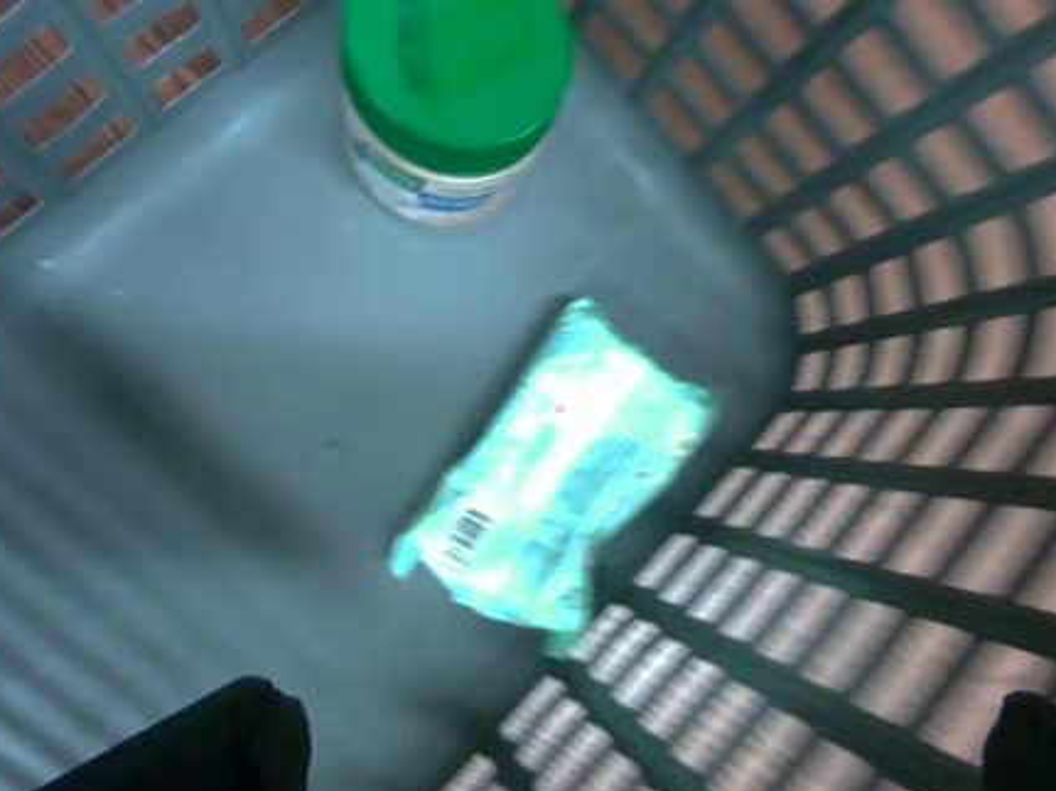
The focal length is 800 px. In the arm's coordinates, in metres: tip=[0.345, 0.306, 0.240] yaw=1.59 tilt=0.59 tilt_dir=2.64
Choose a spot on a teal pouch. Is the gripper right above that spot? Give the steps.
Teal pouch: pixel (593, 438)
Going straight down, the gripper lands at: (454, 560)
Error right in the image ≈ 0.049 m
Error up in the image ≈ 0.045 m
Image right, in the arm's axes = (cos(yaw), sin(yaw)) = (cos(1.59), sin(1.59)) = (-0.019, 1.000)
Image up, in the arm's axes = (-sin(yaw), cos(yaw)) = (-1.000, -0.019)
Move = error right · image right + error up · image up = 0.049 · (-0.019, 1.000) + 0.045 · (-1.000, -0.019) = (-0.046, 0.048) m
New position = tip + move = (0.345, 0.306) + (-0.046, 0.048) = (0.299, 0.354) m
Distance to move = √((-0.046)² + 0.048²) = 0.066 m
Lined up (within 0.02 m)? 0.066 ≥ 0.02, so no
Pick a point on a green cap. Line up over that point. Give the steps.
Green cap: pixel (455, 62)
Going straight down, the gripper lands at: (454, 560)
Error right in the image ≈ -0.010 m
Error up in the image ≈ 0.147 m
Image right, in the arm's axes = (cos(yaw), sin(yaw)) = (cos(1.59), sin(1.59)) = (-0.019, 1.000)
Image up, in the arm's axes = (-sin(yaw), cos(yaw)) = (-1.000, -0.019)
Move = error right · image right + error up · image up = -0.010 · (-0.019, 1.000) + 0.147 · (-1.000, -0.019) = (-0.147, -0.013) m
New position = tip + move = (0.345, 0.306) + (-0.147, -0.013) = (0.198, 0.293) m
Distance to move = √((-0.147)² + (-0.013)²) = 0.148 m
Lined up already (within 0.02 m)? 0.148 ≥ 0.02, so no
